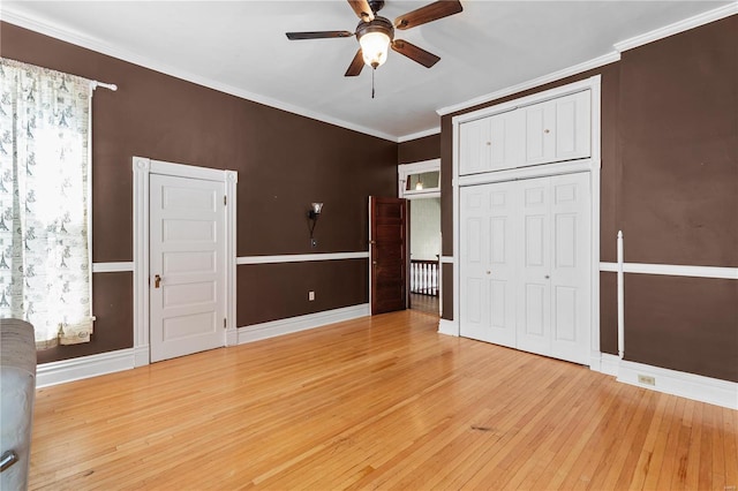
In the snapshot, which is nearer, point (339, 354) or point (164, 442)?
point (164, 442)

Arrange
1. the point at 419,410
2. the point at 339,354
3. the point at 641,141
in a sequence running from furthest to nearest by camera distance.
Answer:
the point at 339,354, the point at 641,141, the point at 419,410

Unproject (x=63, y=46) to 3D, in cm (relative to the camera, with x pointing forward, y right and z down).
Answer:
(334, -288, -188)

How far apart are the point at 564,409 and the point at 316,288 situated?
361 centimetres

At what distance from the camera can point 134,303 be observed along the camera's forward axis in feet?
12.2

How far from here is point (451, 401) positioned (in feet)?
9.67

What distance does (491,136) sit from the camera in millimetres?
4633

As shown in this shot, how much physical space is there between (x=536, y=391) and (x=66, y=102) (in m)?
5.05

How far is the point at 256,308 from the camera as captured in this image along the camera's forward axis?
4750 mm

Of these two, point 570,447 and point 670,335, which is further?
point 670,335

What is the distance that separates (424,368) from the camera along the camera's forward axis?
370 cm

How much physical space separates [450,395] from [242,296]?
2.90 meters

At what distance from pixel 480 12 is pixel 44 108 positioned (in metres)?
3.91

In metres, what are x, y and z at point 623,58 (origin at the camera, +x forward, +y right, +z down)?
(3.46, 2.49, -1.83)

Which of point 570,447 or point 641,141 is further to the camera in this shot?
point 641,141

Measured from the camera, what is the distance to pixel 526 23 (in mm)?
3121

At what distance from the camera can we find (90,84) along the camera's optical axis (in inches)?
135

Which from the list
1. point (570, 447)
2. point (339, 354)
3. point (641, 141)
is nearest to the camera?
point (570, 447)

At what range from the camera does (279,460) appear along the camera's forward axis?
2.18 m

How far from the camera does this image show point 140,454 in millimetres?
2244

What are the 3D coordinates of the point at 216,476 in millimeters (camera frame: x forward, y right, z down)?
(2031, -877, 1328)

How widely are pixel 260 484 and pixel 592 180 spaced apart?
4.03 m

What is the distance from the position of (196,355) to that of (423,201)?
25.0 ft
